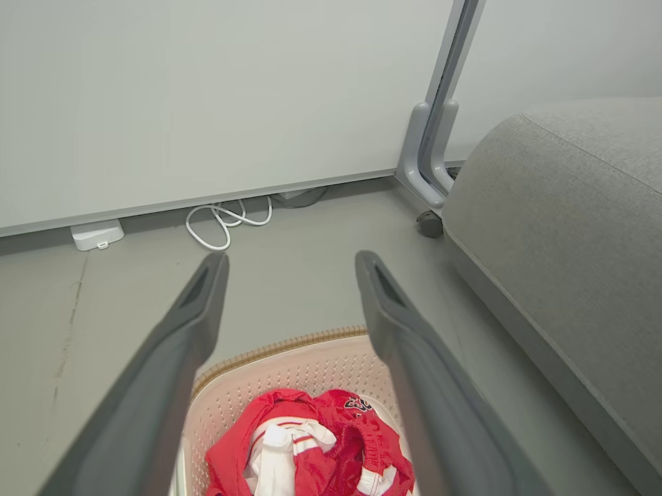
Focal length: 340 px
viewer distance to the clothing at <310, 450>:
34.7 cm
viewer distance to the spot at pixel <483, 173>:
53.5 cm
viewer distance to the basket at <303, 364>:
41.4 cm
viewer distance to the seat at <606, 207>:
38.5 cm
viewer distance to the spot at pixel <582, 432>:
50.5 cm
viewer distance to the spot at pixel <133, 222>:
72.2 cm
